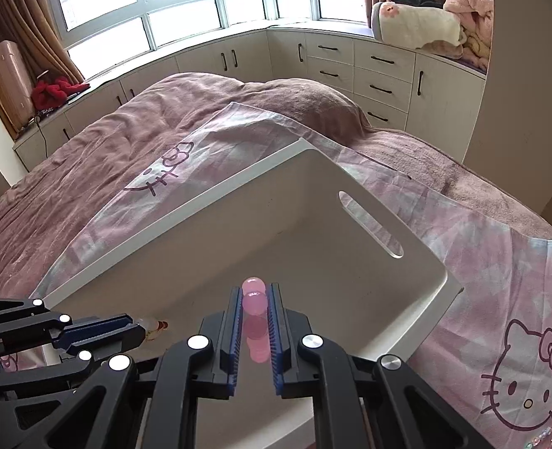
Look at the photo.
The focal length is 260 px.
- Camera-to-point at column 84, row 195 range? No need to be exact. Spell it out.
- forty-one centimetres
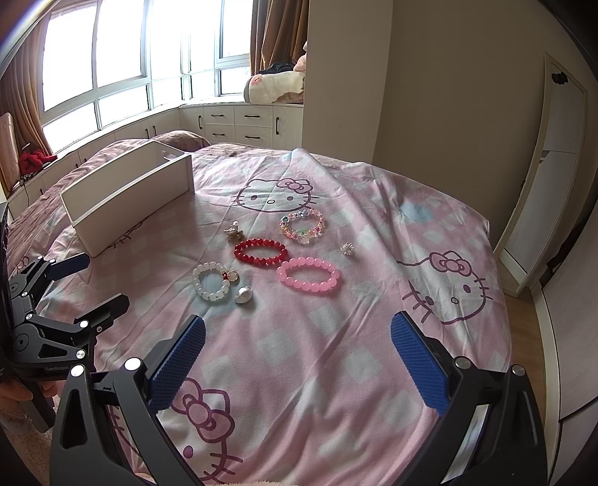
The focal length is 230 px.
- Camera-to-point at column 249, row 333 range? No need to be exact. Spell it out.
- twenty-five centimetres
